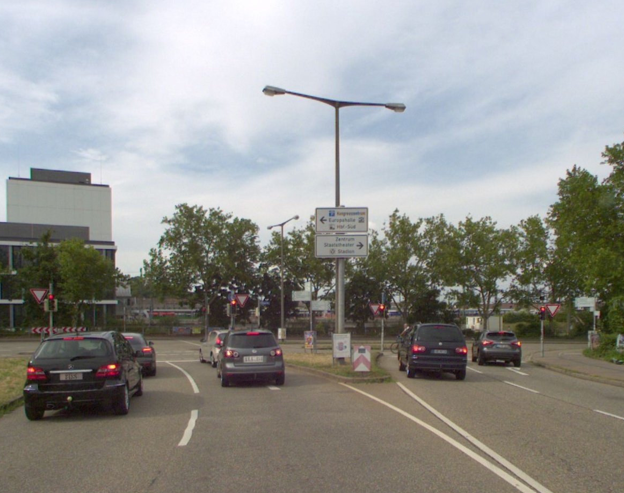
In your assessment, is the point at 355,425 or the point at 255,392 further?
the point at 255,392

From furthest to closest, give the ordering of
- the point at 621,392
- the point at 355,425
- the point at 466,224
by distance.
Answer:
the point at 466,224 → the point at 621,392 → the point at 355,425

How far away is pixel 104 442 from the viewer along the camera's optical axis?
281 inches

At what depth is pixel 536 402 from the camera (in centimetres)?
1090

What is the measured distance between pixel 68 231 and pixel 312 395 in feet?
217

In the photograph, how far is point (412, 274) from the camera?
58.6 meters

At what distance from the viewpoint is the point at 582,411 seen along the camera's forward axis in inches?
381

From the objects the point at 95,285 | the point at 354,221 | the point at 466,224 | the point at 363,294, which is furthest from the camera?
the point at 466,224

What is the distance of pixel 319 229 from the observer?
1913cm

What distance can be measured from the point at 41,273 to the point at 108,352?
42998 mm

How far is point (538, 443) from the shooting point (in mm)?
6848

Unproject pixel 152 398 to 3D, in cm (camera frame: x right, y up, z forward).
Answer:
(-375, -350, 1171)

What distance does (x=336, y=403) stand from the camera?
10445 millimetres

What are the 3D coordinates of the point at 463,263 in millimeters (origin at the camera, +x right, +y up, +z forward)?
(18923, -2355, 66541)

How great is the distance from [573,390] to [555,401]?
2.78 metres

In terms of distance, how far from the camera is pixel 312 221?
19.2m

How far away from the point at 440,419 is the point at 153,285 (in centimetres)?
4617

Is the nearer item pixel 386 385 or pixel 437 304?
pixel 386 385

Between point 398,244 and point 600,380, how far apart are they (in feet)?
156

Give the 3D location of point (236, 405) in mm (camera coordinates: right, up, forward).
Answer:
(-1620, -3291, 10562)

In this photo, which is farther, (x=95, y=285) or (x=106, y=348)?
(x=95, y=285)

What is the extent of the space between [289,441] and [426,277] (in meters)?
56.2

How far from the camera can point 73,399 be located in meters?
8.69
